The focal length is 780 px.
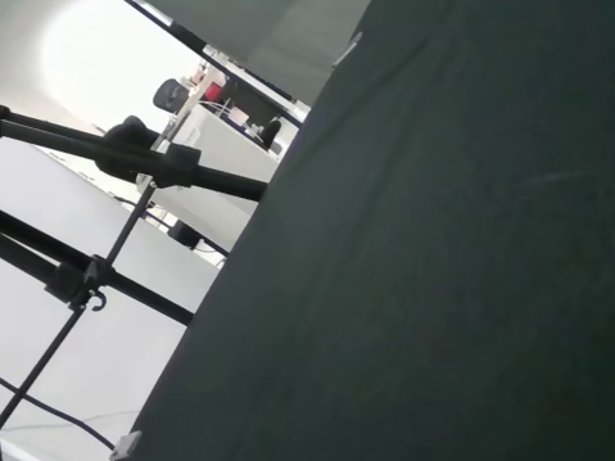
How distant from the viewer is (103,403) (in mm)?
2032

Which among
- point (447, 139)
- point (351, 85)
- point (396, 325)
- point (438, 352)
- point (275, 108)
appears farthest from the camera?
point (275, 108)

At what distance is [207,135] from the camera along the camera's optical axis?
262.0cm

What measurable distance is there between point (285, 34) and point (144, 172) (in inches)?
67.53

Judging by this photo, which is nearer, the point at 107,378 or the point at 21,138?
the point at 21,138

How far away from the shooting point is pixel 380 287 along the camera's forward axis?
12.13 inches

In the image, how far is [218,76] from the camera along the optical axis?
5301 millimetres

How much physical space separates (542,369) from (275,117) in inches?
189.28

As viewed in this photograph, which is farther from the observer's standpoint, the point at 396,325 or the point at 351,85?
the point at 351,85

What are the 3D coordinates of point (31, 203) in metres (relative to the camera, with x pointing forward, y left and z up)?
(2.154, 0.766, 0.075)

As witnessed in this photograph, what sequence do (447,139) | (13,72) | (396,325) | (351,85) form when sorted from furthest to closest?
(13,72)
(351,85)
(447,139)
(396,325)

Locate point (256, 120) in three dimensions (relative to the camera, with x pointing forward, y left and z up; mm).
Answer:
(5050, 332, 715)

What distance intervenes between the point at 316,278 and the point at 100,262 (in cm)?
51.2

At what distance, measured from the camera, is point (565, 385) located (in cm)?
17.9

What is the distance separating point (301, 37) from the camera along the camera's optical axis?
92.29 inches

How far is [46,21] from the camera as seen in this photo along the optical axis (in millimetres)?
6331

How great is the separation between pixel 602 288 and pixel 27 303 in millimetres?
1956

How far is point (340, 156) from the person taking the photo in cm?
50.0

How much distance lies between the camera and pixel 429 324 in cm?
25.4

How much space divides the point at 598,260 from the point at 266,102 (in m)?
4.787

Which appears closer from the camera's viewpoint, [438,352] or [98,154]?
[438,352]

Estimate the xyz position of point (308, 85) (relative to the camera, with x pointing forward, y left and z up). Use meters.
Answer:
(2.512, -0.004, 0.465)

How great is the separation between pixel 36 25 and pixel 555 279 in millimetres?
6734
